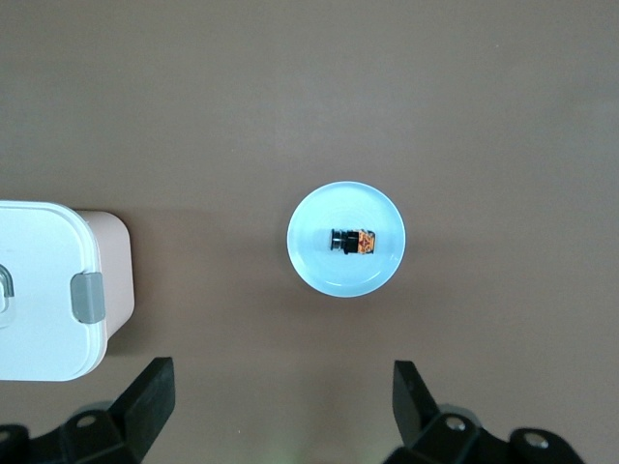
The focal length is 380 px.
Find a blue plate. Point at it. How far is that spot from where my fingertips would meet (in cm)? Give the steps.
Where the fingertips would meet: at (287, 369), depth ≈ 16.4 cm
Blue plate: at (340, 205), depth ≈ 59.0 cm
Forward = object depth - fingertip depth = 59.0 - 16.4 = 42.6 cm
Right of the fingertips ≈ 5.6 cm
Down from the fingertips ≈ -10.4 cm
Distance = √(forward² + right² + down²) = √(42.6² + 5.6² + (-10.4)²) = 44.2 cm
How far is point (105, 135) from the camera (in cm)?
59.0
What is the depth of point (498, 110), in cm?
56.3
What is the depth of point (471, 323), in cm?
61.9
